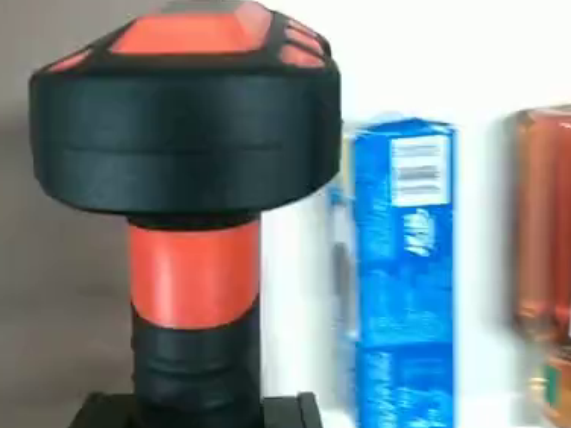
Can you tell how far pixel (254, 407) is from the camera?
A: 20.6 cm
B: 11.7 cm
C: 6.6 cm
B

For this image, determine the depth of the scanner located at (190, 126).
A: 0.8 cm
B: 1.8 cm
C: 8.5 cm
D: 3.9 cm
C

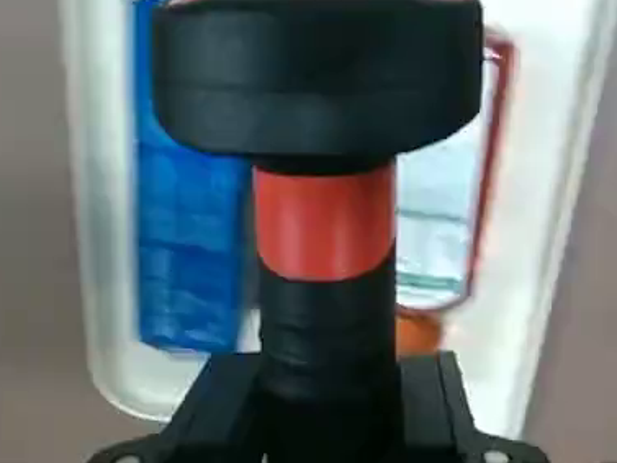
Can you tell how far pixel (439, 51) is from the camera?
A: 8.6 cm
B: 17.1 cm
A

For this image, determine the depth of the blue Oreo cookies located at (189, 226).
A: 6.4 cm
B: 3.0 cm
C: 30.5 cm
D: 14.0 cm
C

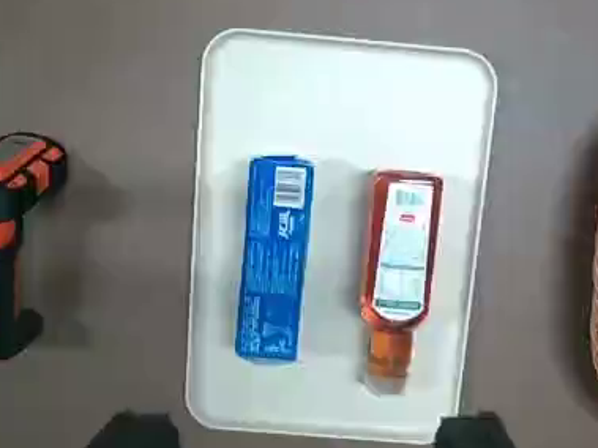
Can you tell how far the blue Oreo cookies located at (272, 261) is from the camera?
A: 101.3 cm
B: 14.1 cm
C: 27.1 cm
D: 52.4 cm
D

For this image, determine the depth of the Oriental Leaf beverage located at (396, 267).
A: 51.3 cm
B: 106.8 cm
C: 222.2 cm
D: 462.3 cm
A

